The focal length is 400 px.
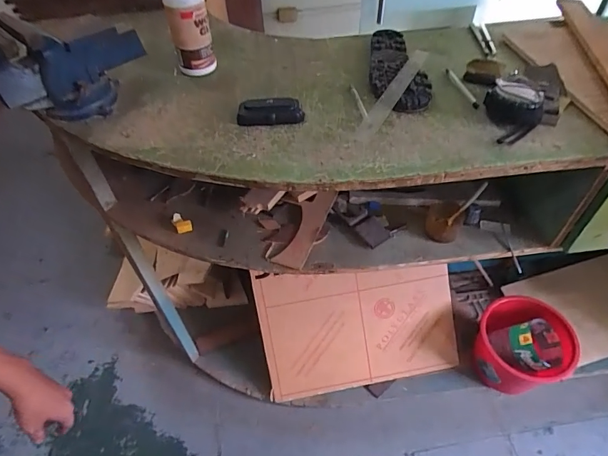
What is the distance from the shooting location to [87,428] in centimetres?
133.8

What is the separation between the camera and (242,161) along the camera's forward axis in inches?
23.72

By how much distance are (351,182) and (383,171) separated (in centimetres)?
4.9

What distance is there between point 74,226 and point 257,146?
1.694 meters

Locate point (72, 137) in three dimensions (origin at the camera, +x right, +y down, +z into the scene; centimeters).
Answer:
(-41.2, -16.0, 71.3)

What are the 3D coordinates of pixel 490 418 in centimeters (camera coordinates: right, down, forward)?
(60.4, 61.6, 130.3)

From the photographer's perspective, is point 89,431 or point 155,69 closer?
point 155,69

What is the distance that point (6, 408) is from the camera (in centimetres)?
136.7

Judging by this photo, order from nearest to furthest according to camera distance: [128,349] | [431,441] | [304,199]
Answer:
[304,199]
[431,441]
[128,349]

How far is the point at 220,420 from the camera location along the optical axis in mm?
1323

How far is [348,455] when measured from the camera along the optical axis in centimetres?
124.8

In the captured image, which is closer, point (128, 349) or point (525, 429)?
point (525, 429)

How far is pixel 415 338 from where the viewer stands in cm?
134.3

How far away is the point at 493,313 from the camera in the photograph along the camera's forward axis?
1.316 m

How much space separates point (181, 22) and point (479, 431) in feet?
4.556

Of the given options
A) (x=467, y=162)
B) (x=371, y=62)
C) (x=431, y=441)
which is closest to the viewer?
(x=467, y=162)

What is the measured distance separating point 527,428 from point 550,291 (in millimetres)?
508

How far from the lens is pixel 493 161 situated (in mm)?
589

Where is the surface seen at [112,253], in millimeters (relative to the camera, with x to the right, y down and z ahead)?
(-888, 116, 1863)

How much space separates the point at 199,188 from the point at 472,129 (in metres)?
0.545

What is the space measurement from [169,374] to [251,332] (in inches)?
12.68

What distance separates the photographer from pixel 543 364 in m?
1.184

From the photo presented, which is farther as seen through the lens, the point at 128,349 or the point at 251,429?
the point at 128,349
